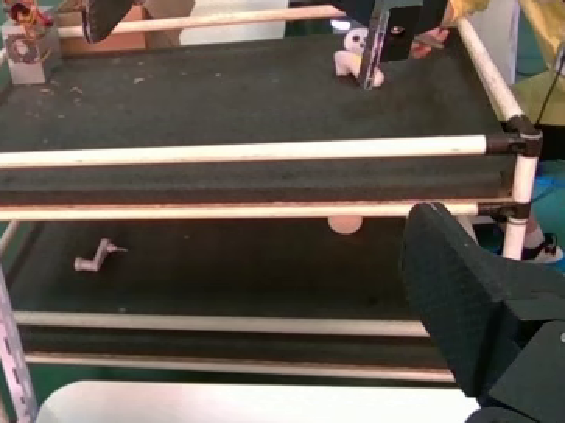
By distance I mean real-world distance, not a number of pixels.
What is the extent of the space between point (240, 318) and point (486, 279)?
1.29 m

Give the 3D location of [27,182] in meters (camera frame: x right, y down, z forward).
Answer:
(-0.470, -0.053, 1.188)

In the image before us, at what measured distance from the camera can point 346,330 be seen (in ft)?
4.61

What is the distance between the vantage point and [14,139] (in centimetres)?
133.9

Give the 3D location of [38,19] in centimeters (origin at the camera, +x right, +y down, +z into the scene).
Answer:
(-59.3, -47.1, 156.1)

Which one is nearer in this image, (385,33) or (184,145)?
(385,33)

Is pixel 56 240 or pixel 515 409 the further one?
pixel 56 240

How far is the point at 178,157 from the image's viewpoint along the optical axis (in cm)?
114.7

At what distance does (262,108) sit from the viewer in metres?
1.38

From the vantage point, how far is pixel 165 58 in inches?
66.10

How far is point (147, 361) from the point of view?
1.42m

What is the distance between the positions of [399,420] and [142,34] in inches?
50.32

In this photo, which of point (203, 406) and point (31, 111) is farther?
point (31, 111)

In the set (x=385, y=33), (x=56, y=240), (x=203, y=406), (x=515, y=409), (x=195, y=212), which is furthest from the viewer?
(x=56, y=240)

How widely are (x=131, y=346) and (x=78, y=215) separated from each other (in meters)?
0.37

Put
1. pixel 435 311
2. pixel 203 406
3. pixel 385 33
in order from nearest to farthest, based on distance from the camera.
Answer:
pixel 435 311 → pixel 385 33 → pixel 203 406

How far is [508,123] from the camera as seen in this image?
3.802ft

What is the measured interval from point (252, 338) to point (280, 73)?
58.1 centimetres

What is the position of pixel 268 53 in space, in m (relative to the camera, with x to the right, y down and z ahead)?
(-0.039, -0.383, 1.655)

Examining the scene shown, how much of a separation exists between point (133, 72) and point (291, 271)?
61.0 cm

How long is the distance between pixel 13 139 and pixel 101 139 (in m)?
0.20

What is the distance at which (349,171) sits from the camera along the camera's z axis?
3.835ft

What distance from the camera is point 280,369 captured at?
1.40 meters
